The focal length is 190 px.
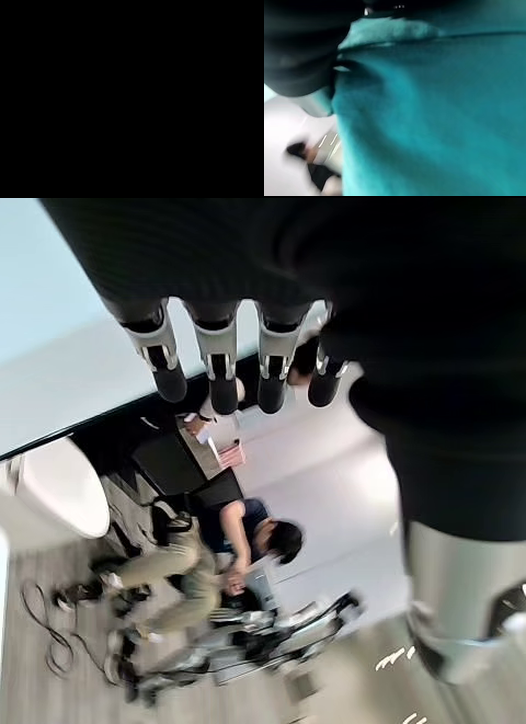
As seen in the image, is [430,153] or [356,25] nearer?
[430,153]

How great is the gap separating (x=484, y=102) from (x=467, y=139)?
18 mm

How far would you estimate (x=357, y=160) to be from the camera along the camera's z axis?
84 millimetres

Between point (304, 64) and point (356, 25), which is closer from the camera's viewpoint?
point (304, 64)

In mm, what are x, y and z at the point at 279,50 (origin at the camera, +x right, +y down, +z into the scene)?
(-42, -17, 68)

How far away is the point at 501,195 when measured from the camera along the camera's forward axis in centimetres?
7.0

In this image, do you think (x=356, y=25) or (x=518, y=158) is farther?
(x=356, y=25)

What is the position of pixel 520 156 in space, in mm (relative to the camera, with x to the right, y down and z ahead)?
(48, 22, 73)

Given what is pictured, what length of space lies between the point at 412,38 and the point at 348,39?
0.121ft

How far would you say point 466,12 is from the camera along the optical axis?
0.321ft

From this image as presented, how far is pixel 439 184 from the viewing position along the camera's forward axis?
7.5 centimetres

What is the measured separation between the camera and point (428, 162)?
3.14 inches

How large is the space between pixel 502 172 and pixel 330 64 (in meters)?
0.088

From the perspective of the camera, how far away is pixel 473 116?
0.270ft

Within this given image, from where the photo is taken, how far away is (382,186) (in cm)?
7.9

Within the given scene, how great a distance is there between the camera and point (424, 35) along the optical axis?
0.321 feet

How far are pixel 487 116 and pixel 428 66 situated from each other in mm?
34

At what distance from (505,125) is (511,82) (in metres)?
0.020

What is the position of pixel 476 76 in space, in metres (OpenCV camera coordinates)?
(0.037, -0.010, 0.086)

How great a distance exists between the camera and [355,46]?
102mm
